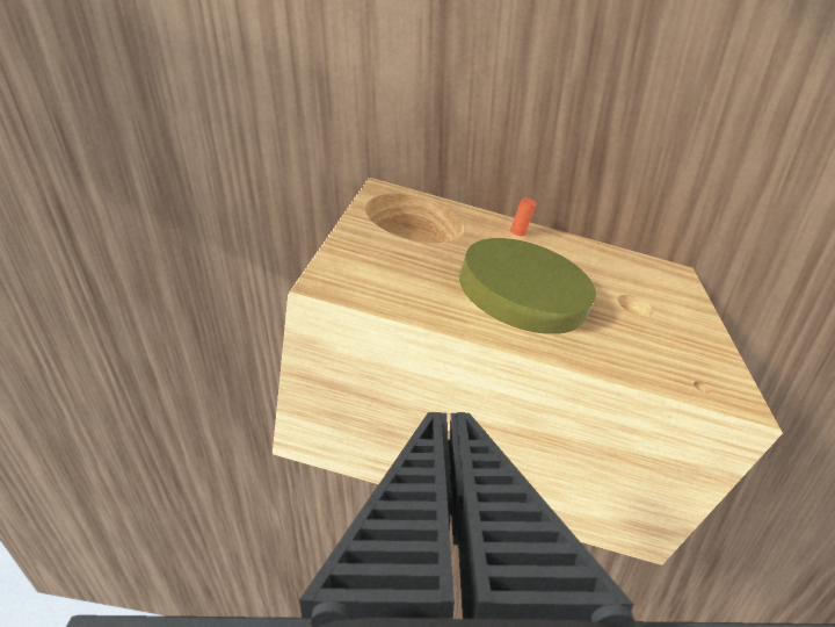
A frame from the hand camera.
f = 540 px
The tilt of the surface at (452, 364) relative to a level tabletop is 0°.
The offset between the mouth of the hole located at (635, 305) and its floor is 0.5 centimeters.
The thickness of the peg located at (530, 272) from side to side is 4.5 centimeters.
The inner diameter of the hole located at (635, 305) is 1.3 centimeters.
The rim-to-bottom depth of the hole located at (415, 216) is 1.6 centimeters.
